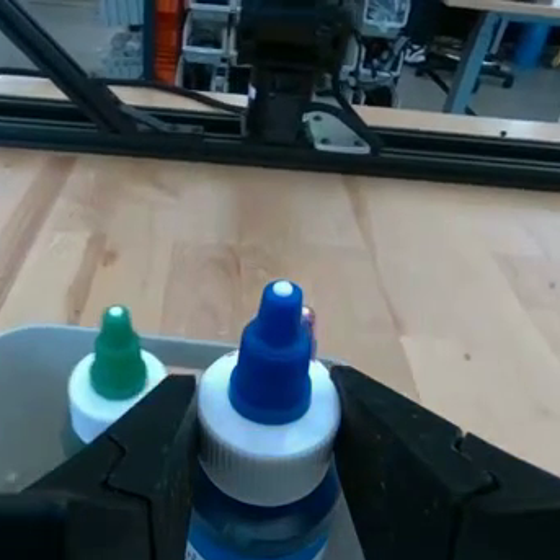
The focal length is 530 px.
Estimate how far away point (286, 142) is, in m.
0.464
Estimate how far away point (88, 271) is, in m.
0.341
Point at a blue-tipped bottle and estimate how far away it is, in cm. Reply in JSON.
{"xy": [266, 488], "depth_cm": 9.2}
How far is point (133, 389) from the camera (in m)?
0.139
